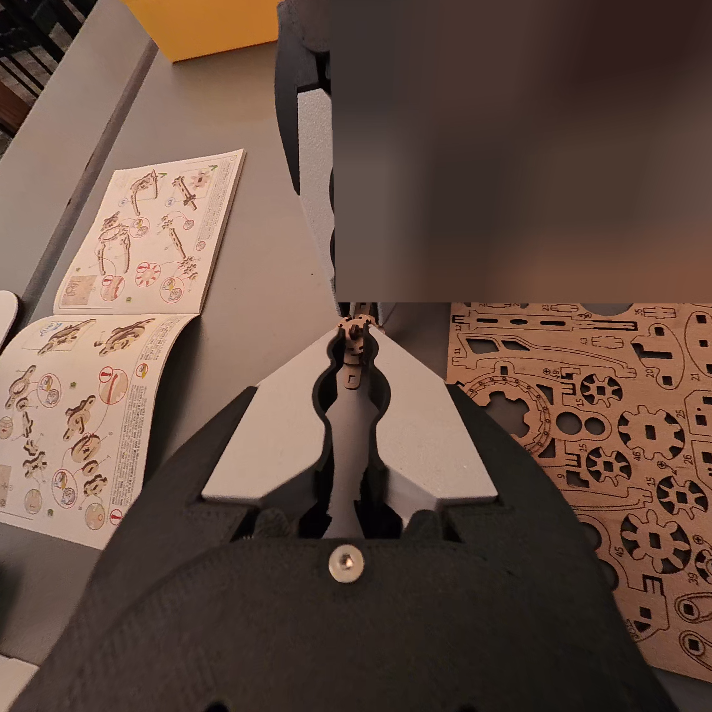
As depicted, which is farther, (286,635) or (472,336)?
(472,336)

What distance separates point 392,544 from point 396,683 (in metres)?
0.017

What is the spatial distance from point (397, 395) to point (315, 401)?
0.081 ft

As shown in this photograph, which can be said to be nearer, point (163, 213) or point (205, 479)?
point (205, 479)

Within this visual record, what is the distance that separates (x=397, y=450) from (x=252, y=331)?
0.492 feet

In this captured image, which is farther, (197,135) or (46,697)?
(197,135)

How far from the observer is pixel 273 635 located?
1.68 inches

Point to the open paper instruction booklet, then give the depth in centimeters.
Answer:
(115,346), 19.6 centimeters

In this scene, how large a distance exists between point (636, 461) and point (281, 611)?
0.505 ft

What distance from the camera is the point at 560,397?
141 millimetres

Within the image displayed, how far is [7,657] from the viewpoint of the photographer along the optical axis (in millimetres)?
165

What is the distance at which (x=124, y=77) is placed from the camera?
34.7 cm

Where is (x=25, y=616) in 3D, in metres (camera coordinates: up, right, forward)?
(-0.148, -0.188, 0.169)

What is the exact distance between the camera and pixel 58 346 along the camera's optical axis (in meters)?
0.206

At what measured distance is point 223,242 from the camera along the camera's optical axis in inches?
8.98

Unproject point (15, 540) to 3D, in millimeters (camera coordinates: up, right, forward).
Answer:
(-115, -213, 186)

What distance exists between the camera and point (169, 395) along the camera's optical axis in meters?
0.195

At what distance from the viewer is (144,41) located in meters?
0.364
